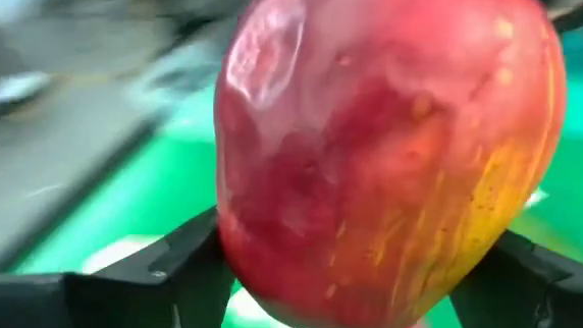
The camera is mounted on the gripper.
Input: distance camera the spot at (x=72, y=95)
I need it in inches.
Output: 99.6 inches
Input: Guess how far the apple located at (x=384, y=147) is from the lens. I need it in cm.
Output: 5.9 centimeters
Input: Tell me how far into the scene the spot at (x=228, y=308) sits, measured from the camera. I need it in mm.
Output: 324 millimeters
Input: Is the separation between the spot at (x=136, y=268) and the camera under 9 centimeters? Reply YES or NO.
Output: YES
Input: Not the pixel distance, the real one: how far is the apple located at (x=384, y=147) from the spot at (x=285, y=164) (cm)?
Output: 1.9 centimeters
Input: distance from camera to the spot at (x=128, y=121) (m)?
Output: 2.127 meters
